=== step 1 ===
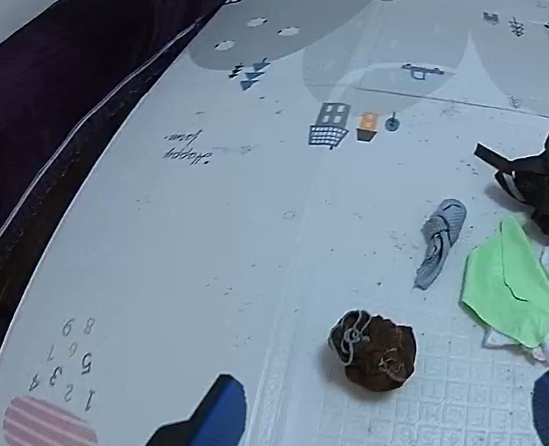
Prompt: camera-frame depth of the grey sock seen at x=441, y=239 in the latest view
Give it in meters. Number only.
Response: 0.482

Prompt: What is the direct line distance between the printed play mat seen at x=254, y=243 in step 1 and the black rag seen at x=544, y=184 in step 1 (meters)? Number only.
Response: 0.359

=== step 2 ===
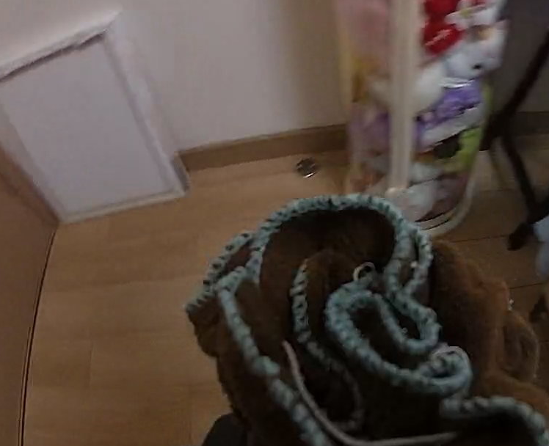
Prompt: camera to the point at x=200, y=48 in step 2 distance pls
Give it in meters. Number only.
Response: 0.859

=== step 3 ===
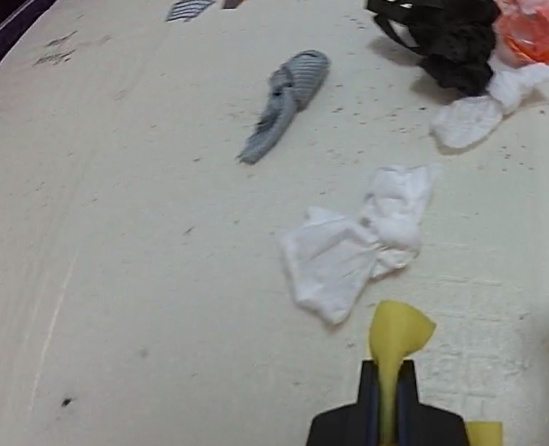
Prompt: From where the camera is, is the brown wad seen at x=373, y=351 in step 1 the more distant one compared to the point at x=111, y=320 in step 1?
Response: No

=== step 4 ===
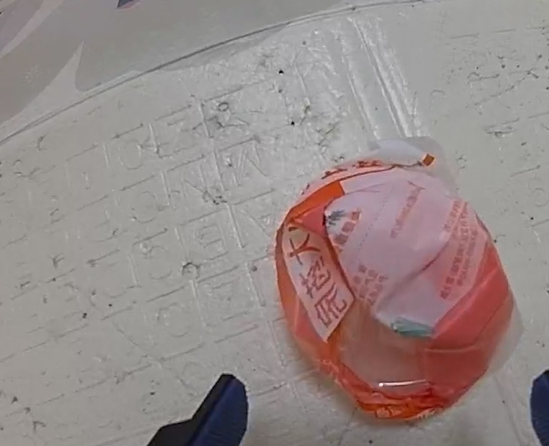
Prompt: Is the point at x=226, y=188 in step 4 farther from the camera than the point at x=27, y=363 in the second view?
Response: No

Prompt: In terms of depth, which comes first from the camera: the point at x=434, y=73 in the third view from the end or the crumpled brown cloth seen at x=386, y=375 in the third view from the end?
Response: crumpled brown cloth seen at x=386, y=375 in the third view from the end

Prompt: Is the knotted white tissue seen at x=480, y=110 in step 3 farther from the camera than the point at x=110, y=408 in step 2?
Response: No

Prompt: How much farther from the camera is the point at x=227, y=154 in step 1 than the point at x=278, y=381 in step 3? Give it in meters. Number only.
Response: 0.370

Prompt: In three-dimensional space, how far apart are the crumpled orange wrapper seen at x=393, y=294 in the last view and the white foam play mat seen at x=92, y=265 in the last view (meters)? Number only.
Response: 0.181

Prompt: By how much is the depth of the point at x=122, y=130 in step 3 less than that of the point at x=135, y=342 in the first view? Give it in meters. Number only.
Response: 0.071

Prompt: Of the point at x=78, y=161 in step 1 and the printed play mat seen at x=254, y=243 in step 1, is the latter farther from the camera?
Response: No

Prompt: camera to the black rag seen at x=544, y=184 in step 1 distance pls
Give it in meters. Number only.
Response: 0.473

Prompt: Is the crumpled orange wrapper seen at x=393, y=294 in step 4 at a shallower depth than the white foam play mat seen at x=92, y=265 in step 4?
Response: Yes

